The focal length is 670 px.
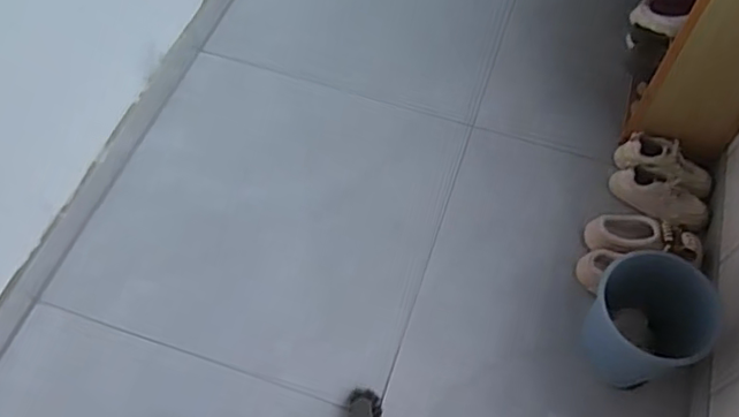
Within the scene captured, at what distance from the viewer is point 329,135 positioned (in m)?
1.865

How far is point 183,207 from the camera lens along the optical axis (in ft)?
5.541

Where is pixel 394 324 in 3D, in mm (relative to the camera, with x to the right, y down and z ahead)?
(57, 267, 1551)

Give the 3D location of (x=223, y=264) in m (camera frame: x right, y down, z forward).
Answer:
(-0.355, 0.136, 1.641)

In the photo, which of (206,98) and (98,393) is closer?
(98,393)

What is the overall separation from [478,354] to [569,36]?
1172 mm

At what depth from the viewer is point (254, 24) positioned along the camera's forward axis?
6.816 feet

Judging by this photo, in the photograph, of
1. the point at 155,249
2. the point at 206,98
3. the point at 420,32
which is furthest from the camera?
the point at 420,32

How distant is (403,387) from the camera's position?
145.8 centimetres

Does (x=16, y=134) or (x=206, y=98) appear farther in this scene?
(x=206, y=98)

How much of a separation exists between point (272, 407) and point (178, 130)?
2.574 feet

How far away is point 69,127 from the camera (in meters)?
1.491

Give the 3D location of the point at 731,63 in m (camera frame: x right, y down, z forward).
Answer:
(0.810, -0.323, 1.506)

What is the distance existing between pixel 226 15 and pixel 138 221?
75.3 cm

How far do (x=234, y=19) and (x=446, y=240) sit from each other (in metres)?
0.975

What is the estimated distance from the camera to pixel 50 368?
145.5 cm

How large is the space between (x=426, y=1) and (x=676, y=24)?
35.88 inches

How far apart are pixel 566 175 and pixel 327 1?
3.200 ft

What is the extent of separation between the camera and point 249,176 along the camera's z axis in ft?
5.848

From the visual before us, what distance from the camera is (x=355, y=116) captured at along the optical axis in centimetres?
191.2

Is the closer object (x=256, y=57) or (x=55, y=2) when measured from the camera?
(x=55, y=2)

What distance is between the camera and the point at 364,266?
5.413 ft

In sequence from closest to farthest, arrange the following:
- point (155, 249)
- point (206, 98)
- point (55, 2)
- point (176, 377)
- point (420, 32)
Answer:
point (55, 2) → point (176, 377) → point (155, 249) → point (206, 98) → point (420, 32)
